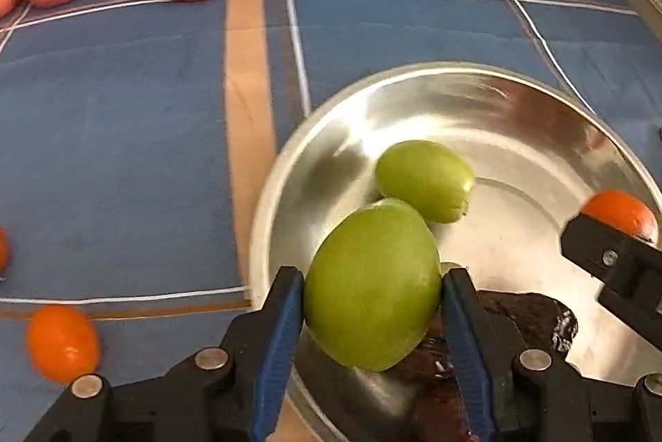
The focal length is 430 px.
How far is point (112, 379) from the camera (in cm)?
15.3
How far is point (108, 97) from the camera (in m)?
0.228
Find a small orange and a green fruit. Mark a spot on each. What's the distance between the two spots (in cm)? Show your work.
Small orange: at (65, 349), depth ≈ 13.3 cm
Green fruit: at (373, 279), depth ≈ 10.2 cm
Offset in the image plane ≈ 13.7 cm
Depth offset = 13.3 − 10.2 = 3.1 cm
Total distance = √(offset in the image plane² + depth offset²) = √(13.7² + 3.1²) = 14.0 cm
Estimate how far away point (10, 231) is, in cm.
17.5
